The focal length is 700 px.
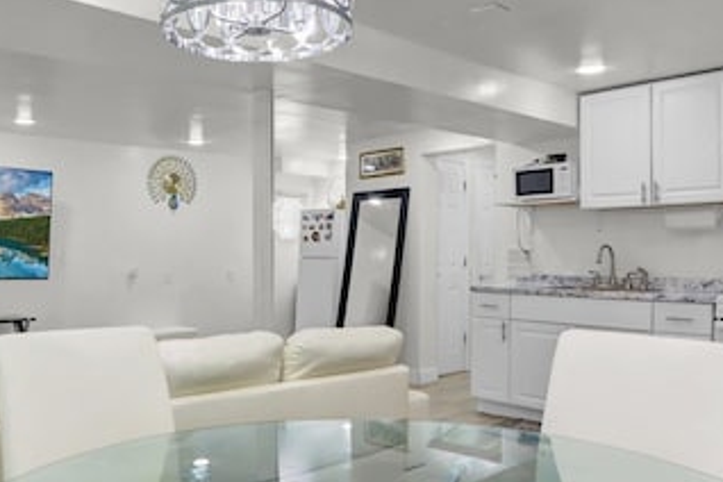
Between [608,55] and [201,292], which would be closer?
[608,55]

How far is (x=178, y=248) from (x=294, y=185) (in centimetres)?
219

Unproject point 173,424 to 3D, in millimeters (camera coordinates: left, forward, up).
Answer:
(569, 2044, -550)

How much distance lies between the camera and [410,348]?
21.2ft

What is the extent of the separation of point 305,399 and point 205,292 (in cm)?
564

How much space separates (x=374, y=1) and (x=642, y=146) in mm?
2410

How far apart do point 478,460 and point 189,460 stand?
2.68 ft

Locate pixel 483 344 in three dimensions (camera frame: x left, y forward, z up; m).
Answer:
(-0.87, 5.25, -0.76)

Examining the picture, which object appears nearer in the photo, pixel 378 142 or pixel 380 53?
pixel 380 53

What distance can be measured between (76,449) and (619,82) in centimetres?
430

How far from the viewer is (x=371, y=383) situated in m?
2.76

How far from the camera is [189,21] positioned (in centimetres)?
158

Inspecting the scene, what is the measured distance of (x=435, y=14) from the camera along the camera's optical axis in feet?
11.4

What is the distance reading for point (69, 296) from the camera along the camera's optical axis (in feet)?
22.0

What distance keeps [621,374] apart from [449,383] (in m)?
4.48

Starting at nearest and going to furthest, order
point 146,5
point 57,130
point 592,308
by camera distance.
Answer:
point 146,5, point 592,308, point 57,130

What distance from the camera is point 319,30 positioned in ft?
5.47

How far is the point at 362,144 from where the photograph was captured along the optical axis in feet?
22.8

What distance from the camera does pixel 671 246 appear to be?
5.09m

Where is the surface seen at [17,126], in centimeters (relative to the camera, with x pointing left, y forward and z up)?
(316, 607, 105)

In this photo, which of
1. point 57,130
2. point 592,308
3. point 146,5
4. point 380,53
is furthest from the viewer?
point 57,130

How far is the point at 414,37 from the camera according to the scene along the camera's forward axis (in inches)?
150

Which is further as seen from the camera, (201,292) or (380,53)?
(201,292)
